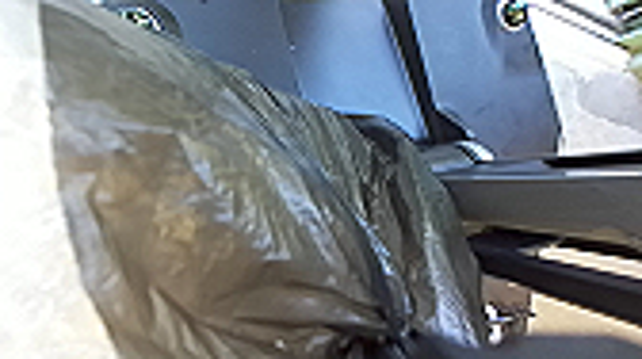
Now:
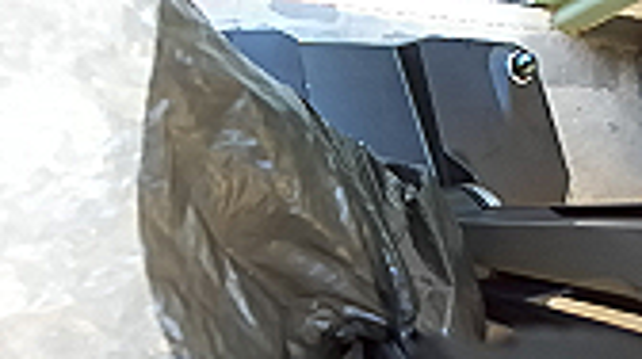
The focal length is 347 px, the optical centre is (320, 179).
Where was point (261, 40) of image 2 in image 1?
out of view
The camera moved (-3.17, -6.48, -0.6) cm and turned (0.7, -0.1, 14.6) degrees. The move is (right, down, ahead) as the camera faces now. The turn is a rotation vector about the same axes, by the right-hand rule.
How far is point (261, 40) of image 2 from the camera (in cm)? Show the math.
In image 1: out of view, so can't triangulate
Depth ≈ 45.8 cm
